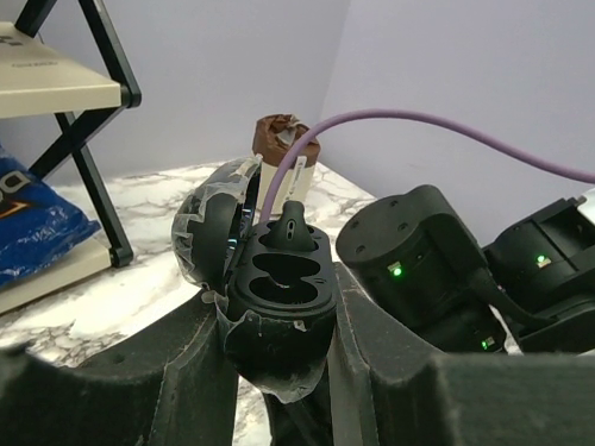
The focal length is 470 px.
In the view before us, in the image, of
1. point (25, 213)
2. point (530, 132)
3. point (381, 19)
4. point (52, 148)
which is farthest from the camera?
point (381, 19)

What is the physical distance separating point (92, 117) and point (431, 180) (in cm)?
60.1

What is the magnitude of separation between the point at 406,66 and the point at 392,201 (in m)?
0.659

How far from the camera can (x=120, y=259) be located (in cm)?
56.6

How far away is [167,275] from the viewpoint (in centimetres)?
58.5

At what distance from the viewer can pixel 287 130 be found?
74.8cm

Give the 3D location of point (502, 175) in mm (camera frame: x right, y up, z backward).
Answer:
(344, 80, -770)

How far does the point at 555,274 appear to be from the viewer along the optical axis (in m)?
0.256

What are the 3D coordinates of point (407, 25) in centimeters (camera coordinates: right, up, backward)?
(20.1, 36.1, -83.9)

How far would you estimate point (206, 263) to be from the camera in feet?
0.314

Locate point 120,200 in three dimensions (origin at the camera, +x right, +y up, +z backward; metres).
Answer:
(-0.268, 0.034, -0.710)

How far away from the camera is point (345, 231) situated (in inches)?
11.31

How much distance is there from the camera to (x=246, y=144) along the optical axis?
0.936m

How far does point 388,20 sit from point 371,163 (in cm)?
27.7

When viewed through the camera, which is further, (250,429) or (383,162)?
(383,162)

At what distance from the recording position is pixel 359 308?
0.338 feet

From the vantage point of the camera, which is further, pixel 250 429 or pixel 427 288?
pixel 427 288

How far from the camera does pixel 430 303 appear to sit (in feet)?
0.863

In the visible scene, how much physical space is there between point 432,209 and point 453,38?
25.31 inches

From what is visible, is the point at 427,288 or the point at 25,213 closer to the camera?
the point at 427,288

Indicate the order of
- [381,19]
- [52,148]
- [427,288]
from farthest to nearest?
[381,19] → [52,148] → [427,288]

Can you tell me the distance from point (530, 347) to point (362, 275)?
0.103m

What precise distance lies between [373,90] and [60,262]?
2.166 ft
